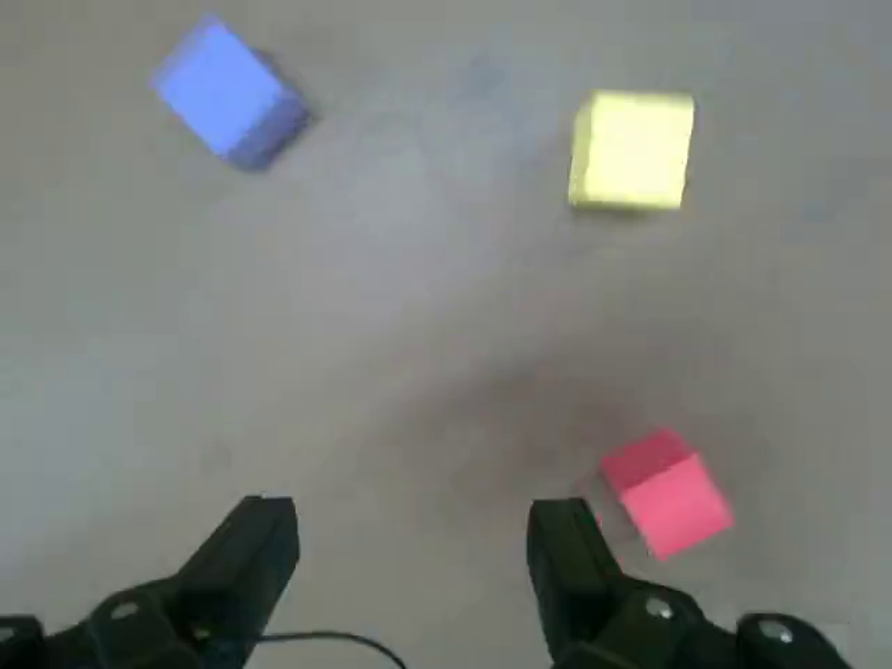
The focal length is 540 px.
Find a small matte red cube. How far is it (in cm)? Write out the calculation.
Position in the image: (658, 474)
Endpoints: (630, 514), (705, 469)
Size in the image = √((705 - 630)² + (514 - 469)²) = 87 px
Actual size ≈ 6.1 cm
Depth = focal length × actual size / size in the image = 540 × 6.1 / 87 = 37.9 cm
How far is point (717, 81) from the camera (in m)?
0.38
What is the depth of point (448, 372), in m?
0.42
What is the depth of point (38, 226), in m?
0.40
